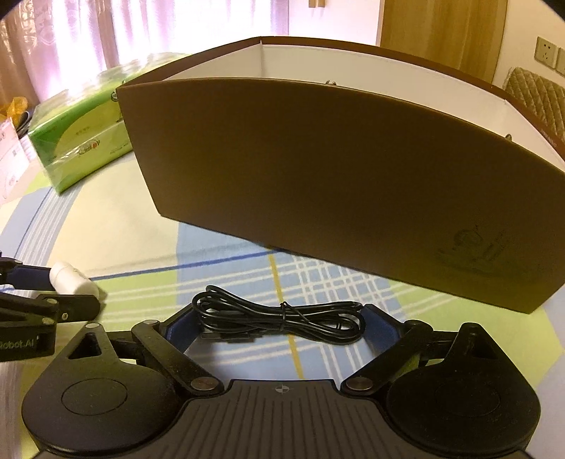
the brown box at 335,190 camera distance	135 millimetres.
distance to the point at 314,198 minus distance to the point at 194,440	106 millimetres.
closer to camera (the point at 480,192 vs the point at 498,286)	The point at 480,192.
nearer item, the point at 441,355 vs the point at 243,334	The point at 441,355.
